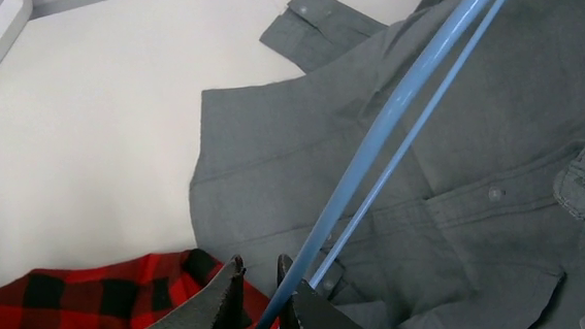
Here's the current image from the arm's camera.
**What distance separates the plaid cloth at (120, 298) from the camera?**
roughly 41.9 cm

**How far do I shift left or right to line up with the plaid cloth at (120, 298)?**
left 15.0 cm

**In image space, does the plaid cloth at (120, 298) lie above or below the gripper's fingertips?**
below

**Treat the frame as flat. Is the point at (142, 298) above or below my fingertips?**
below

